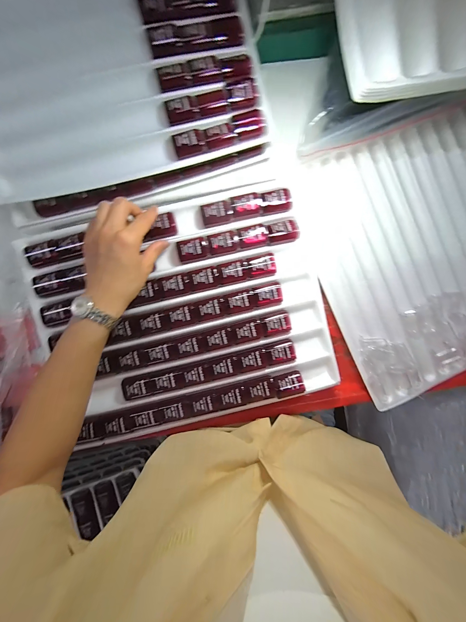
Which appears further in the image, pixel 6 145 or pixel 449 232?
pixel 449 232

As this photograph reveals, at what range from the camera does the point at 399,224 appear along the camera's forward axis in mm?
383

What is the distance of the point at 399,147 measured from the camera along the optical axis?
0.374 m

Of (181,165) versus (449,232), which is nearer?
(181,165)

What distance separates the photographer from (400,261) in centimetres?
38.6

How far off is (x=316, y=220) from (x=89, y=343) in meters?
0.356

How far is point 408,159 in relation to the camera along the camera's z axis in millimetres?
374

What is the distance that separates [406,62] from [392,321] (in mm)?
315

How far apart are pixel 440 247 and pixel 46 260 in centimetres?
59.0

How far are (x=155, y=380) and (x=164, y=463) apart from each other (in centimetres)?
10.2

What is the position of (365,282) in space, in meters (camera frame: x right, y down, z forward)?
(0.205, -0.045, 0.378)

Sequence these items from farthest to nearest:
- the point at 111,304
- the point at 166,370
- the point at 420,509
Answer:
1. the point at 420,509
2. the point at 166,370
3. the point at 111,304

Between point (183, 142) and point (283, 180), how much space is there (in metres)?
0.153

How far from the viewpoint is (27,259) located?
0.330m

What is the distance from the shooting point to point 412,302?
0.384 m

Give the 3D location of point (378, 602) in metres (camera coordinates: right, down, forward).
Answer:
(0.087, 0.174, 0.145)

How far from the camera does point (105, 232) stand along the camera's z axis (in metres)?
0.270

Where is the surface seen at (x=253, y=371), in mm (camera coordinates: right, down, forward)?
(29, 84, 340)

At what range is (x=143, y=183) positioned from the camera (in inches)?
14.15

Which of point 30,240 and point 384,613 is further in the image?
point 30,240

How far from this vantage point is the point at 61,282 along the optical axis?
333 millimetres

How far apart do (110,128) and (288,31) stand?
296 mm

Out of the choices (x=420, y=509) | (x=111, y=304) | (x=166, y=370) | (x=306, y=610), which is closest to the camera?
(x=306, y=610)
